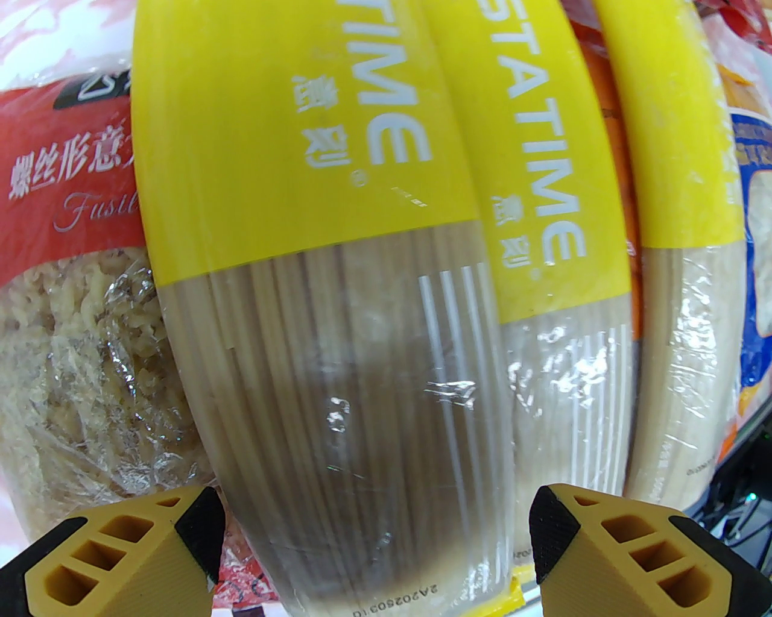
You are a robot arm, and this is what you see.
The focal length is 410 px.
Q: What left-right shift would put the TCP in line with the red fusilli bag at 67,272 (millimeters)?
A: Estimate: 73 mm to the left.
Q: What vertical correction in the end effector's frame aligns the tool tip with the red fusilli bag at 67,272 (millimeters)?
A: The gripper should go 55 mm up.
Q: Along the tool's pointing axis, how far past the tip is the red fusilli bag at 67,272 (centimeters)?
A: 1.8 cm forward.
